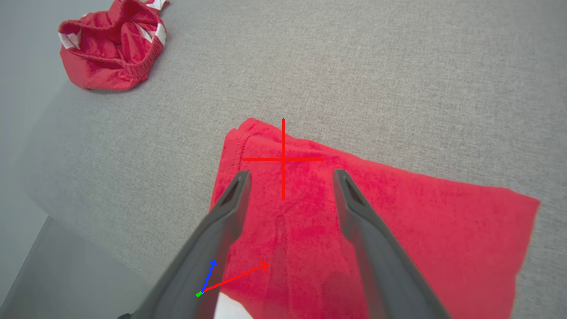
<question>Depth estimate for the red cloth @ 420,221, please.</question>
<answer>Approximately 13.3 centimeters.</answer>
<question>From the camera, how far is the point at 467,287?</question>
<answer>Its depth is about 11.9 centimeters.</answer>
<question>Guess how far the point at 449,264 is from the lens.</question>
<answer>Estimated at 12.3 centimeters.</answer>
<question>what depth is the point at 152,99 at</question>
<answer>About 28.1 centimeters.</answer>
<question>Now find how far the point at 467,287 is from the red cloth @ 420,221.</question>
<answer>About 4.2 centimeters.</answer>
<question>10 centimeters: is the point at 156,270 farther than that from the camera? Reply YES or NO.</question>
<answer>YES.</answer>
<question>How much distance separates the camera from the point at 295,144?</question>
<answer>19.0 centimeters.</answer>
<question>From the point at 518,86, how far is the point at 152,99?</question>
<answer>Best guess: 38.3 centimeters.</answer>
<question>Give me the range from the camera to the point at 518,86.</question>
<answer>Looks like 17.4 centimeters.</answer>
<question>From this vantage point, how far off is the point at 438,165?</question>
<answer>It's 16.6 centimeters away.</answer>
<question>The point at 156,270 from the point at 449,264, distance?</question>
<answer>24.7 centimeters or so.</answer>
